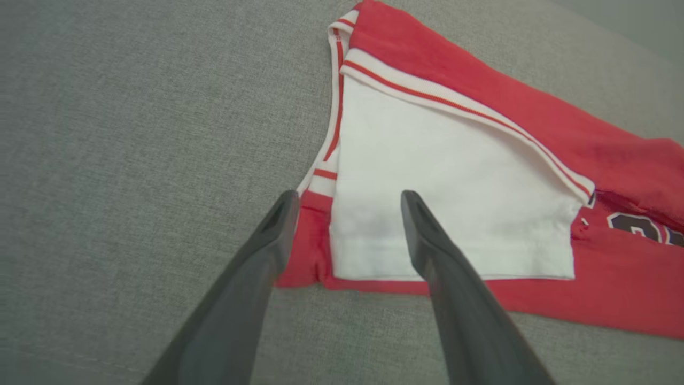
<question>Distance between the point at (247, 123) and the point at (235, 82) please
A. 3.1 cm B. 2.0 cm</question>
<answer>A</answer>
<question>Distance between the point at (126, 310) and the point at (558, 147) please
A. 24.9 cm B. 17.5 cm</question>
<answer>A</answer>
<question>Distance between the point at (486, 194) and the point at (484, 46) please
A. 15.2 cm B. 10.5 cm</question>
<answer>A</answer>
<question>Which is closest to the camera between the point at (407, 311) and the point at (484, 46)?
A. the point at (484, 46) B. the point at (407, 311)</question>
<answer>B</answer>
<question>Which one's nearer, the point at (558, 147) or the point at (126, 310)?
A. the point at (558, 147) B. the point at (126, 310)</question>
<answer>B</answer>
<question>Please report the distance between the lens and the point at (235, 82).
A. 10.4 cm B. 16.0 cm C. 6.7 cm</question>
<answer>B</answer>
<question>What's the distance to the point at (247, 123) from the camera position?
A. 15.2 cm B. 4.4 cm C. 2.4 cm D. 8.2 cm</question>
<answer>A</answer>
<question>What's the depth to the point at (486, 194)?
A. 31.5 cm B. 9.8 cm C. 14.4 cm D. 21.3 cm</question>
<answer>C</answer>
